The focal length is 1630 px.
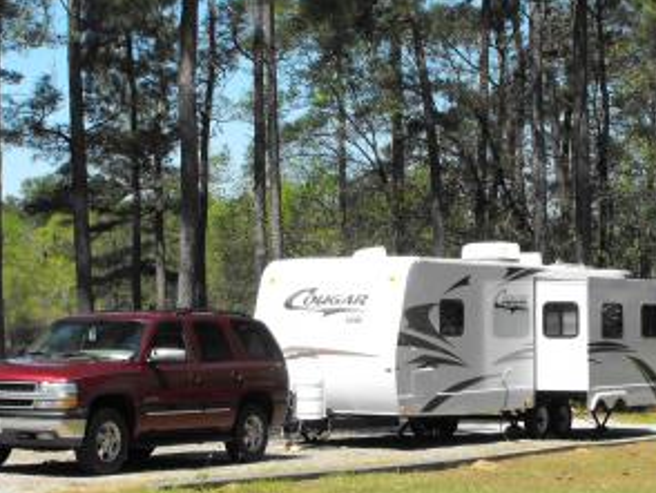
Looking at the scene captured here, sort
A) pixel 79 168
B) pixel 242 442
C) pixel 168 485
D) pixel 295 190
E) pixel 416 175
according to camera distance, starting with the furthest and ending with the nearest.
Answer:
pixel 295 190, pixel 416 175, pixel 79 168, pixel 242 442, pixel 168 485

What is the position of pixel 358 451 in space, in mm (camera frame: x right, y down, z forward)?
(398, 2717, 21667)

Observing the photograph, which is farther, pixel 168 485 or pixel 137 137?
pixel 137 137

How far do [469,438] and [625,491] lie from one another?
7.91 meters

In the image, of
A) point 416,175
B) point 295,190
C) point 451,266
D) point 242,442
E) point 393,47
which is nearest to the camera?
point 242,442

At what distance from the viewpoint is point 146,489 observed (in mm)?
15784

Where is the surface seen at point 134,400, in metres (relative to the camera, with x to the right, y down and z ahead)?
(-2.09, 1.67, 17.68)

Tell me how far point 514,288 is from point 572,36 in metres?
20.3

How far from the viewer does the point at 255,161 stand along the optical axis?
40.5m

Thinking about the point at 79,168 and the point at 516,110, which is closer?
the point at 79,168

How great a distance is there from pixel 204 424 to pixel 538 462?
4640 millimetres

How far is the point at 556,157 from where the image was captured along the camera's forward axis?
44922 mm

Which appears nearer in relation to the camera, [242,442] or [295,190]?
[242,442]

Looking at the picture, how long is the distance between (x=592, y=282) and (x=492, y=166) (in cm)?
2420

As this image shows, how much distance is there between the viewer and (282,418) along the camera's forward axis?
65.7ft

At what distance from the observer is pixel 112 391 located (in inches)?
684

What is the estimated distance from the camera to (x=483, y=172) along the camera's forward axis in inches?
1846

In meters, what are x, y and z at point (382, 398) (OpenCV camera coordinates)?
(0.72, 2.01, 21.62)

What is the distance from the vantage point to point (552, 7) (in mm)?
45473

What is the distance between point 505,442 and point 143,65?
23402 mm

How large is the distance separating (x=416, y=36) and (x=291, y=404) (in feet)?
67.0

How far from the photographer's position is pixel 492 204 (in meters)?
46.9

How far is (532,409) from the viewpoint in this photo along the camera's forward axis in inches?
975
